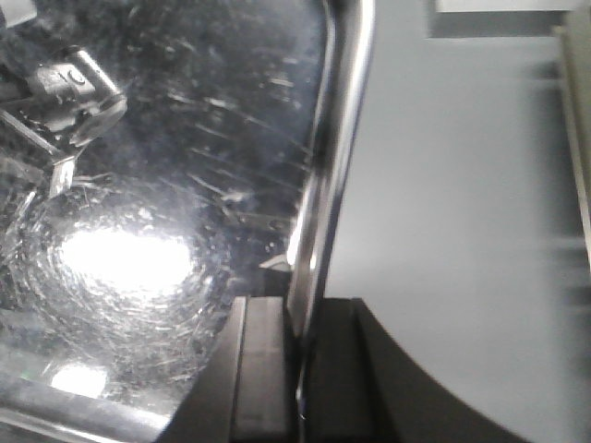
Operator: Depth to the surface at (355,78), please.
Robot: 7.0 inches
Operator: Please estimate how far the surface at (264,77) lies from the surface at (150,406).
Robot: 5.0 inches
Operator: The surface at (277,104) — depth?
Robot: 6.7 inches
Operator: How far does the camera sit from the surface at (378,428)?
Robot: 2.8 inches
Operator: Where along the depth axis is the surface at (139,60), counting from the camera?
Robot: 6.8 inches
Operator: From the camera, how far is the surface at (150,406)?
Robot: 6.4 inches
